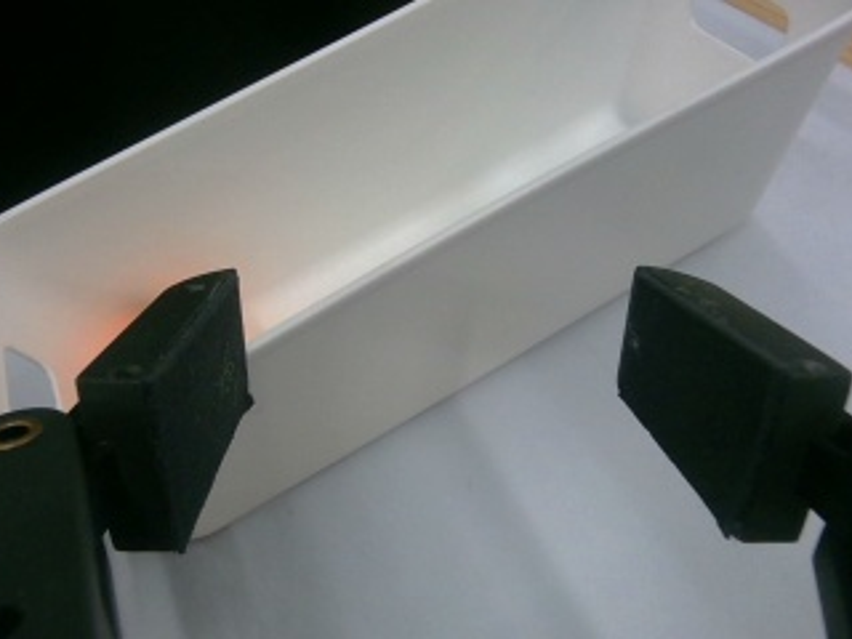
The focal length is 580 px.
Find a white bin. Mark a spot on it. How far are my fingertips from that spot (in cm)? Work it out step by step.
Where the fingertips would meet: at (438, 352), depth ~ 11.2 cm
White bin: at (435, 187), depth ~ 26.3 cm
Forward = object depth - fingertip depth = 26.3 - 11.2 = 15.1 cm
Right of the fingertips ~ 1.0 cm
Down from the fingertips ~ -6.6 cm
Distance = sqrt(forward**2 + right**2 + down**2) = sqrt(15.1**2 + 1.0**2 + (-6.6)**2) = 16.5 cm
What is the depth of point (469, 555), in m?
0.19
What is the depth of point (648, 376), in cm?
9.7
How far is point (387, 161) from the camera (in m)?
0.24
